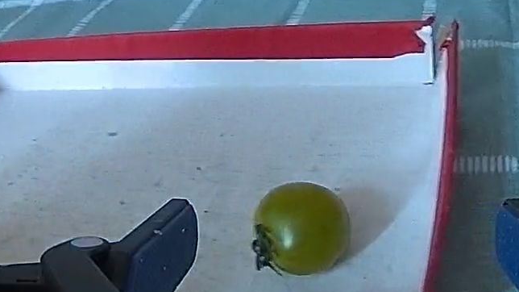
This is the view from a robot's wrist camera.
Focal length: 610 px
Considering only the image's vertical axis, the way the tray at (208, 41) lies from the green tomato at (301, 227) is up.
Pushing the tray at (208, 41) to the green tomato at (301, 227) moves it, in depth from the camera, closer
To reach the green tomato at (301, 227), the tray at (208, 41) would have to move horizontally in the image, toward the right.
